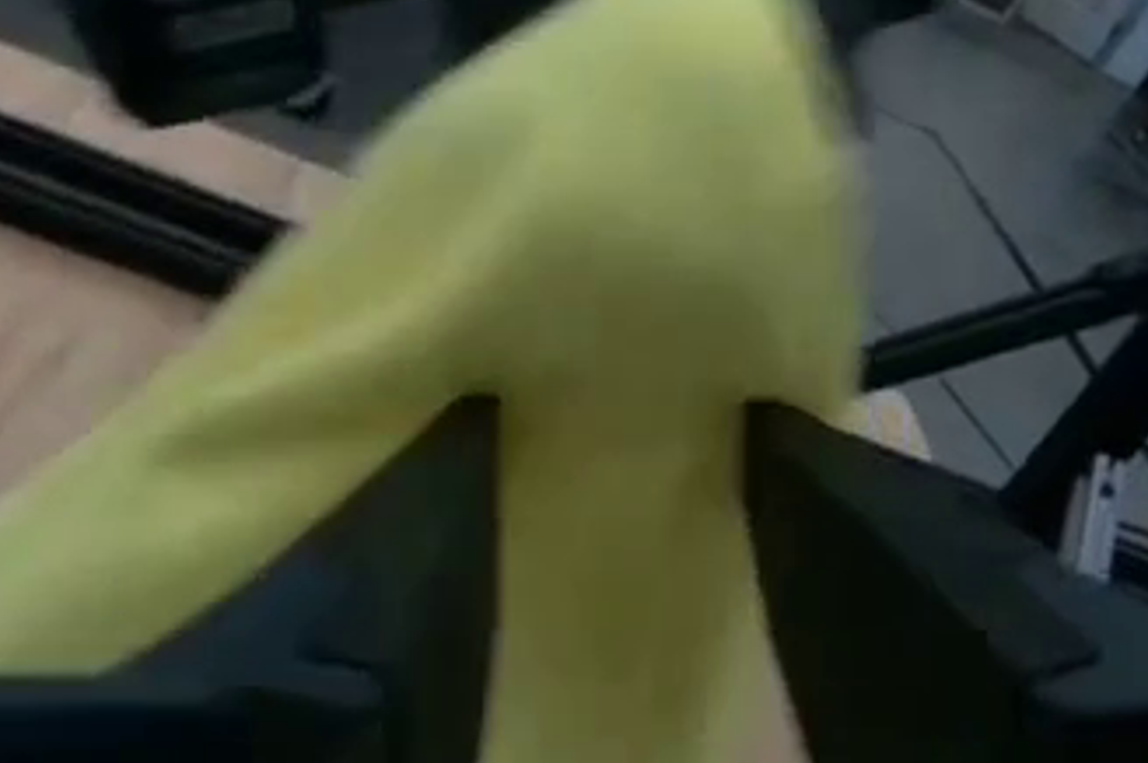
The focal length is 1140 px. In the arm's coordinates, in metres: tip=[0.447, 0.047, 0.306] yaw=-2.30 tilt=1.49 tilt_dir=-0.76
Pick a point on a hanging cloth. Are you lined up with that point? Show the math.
Hanging cloth: at (624, 323)
Spot straight below the gripper: (651, 459)
Offset right in the picture ~ -0.009 m
Offset up in the picture ~ -0.002 m
Picture right, in the arm's axes = (cos(yaw), sin(yaw)) = (cos(-2.30), sin(-2.30)) = (-0.666, -0.746)
Picture up, in the arm's axes = (-sin(yaw), cos(yaw)) = (0.746, -0.666)
Move = offset right * picture right + offset up * picture up = -0.009 * (-0.666, -0.746) + (-0.002) * (0.746, -0.666) = (0.005, 0.008) m
Goal = tip + move = (0.447, 0.047) + (0.005, 0.008) = (0.452, 0.055) m
Distance to move = sqrt(0.005**2 + 0.008**2) = 0.009 m
Lined up (within 0.02 m)? 0.009 < 0.02, so yes
